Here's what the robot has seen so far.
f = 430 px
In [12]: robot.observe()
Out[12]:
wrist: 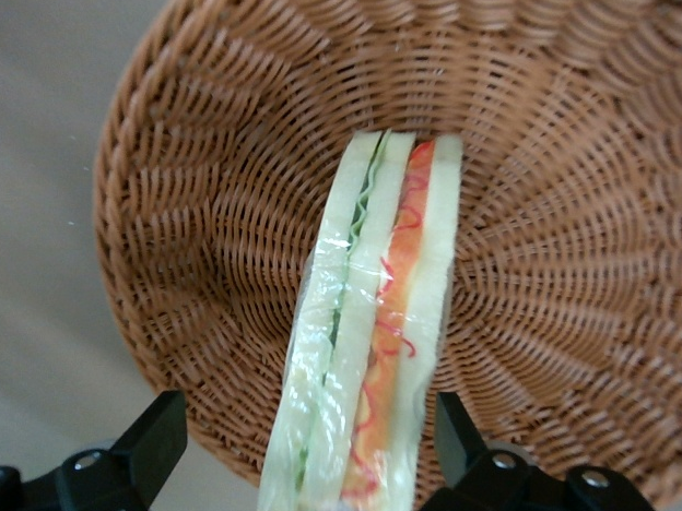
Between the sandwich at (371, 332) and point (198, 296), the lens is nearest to the sandwich at (371, 332).
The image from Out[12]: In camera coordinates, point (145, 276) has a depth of 8.2 inches.
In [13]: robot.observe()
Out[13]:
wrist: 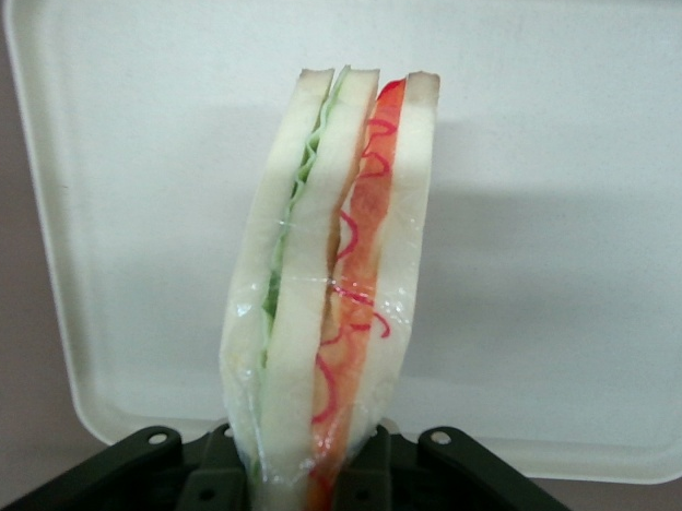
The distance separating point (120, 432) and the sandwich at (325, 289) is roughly 9.2 inches.
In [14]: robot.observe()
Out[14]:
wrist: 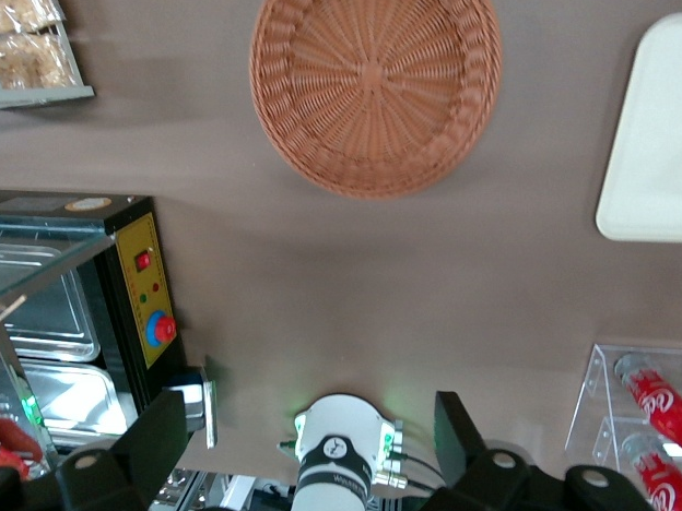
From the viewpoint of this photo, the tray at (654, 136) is 20.5 inches away.
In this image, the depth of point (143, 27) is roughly 22.1 inches.
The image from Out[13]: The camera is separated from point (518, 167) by 8.3 inches.
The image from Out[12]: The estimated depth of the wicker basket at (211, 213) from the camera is 8.9 inches.
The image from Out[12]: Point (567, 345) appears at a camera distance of 8.5 inches.
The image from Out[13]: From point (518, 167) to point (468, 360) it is 4.4 inches.
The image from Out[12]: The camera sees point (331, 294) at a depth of 5.8 inches.
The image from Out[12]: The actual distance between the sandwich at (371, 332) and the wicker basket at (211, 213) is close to 4.9 inches.
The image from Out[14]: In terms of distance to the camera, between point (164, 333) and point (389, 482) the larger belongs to point (389, 482).
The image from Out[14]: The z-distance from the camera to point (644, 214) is 22.0 inches.
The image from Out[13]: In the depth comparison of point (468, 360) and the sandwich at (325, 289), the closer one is the sandwich at (325, 289).
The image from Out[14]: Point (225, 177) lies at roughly 24.8 inches from the camera.
